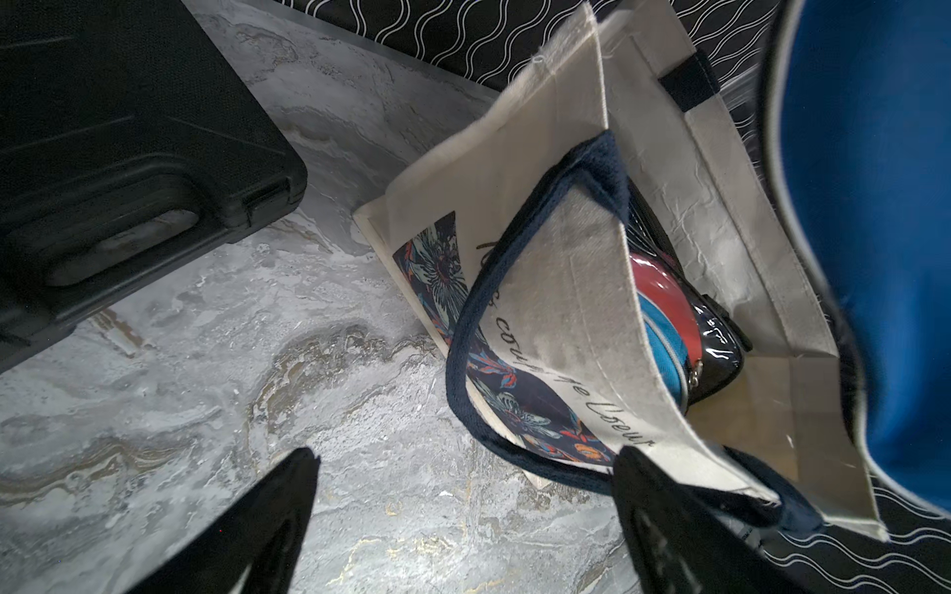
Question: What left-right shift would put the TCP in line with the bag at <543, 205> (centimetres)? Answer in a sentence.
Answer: It's 3 centimeters to the right.

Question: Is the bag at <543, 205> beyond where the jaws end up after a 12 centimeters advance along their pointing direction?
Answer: no

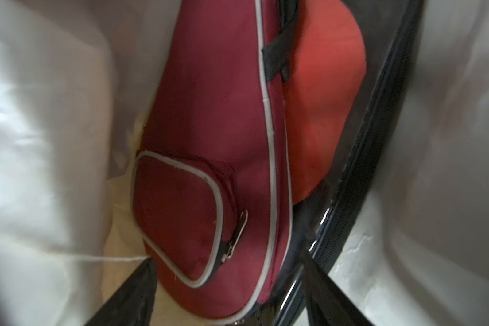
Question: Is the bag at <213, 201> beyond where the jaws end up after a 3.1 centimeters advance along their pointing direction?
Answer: yes

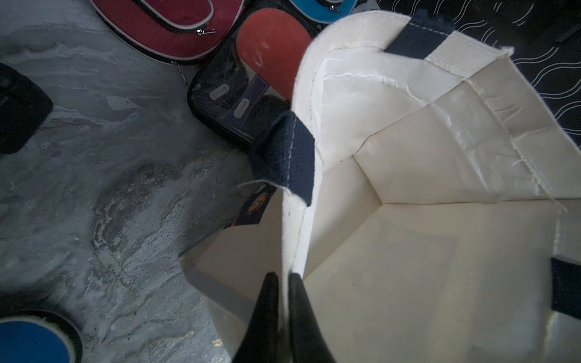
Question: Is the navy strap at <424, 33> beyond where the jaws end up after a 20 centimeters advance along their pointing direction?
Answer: no

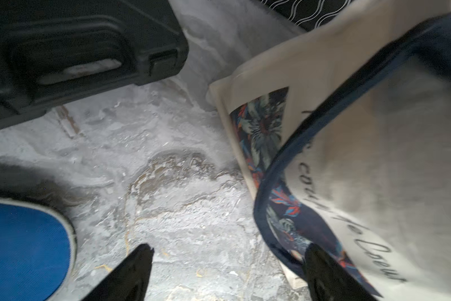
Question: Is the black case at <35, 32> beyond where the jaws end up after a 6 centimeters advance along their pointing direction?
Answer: yes

